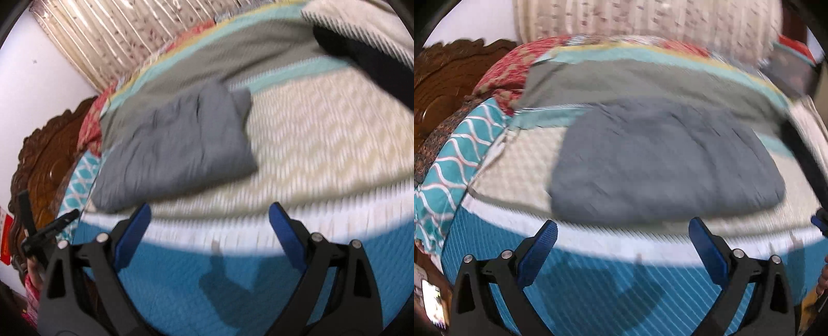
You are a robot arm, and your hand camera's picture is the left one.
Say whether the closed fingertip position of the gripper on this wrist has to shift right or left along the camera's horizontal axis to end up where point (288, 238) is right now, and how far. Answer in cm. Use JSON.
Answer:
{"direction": "right", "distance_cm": 4.7}

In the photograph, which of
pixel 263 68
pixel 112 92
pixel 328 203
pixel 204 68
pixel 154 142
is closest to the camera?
pixel 328 203

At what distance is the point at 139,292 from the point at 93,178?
2.461 ft

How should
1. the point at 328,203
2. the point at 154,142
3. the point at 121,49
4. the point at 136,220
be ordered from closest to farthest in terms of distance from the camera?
the point at 136,220, the point at 328,203, the point at 154,142, the point at 121,49

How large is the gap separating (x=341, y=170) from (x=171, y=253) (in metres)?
0.29

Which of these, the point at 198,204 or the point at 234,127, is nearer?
the point at 234,127

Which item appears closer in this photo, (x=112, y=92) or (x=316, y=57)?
(x=316, y=57)

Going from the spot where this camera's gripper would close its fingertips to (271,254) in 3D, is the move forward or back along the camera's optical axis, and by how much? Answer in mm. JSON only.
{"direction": "forward", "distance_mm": 33}

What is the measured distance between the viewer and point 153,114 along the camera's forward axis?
44.4 cm

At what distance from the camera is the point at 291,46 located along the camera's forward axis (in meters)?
0.36

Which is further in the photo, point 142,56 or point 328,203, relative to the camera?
point 142,56

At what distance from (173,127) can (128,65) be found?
50.05 inches

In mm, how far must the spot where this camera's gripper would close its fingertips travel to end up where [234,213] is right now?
106

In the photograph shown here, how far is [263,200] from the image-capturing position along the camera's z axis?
0.676ft

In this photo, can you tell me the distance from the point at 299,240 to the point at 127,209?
419mm

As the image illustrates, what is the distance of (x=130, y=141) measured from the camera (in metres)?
0.45

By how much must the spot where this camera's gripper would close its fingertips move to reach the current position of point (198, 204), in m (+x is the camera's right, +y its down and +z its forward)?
(-0.020, 0.029, 0.143)

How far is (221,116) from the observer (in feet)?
0.83

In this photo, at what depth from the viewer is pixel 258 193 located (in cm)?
21.7

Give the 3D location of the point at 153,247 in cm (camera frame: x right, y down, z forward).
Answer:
(-10.8, 15.7, 26.7)

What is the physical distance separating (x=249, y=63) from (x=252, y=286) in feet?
1.85

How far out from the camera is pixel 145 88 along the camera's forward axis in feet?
2.08

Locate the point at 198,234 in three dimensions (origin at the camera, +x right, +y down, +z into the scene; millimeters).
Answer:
(-16, 107, 235)

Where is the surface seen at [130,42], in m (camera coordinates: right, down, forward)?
(-0.645, -1.013, 0.884)

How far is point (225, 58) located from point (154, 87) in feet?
1.06

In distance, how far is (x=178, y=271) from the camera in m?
0.21

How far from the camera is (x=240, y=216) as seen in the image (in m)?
0.21
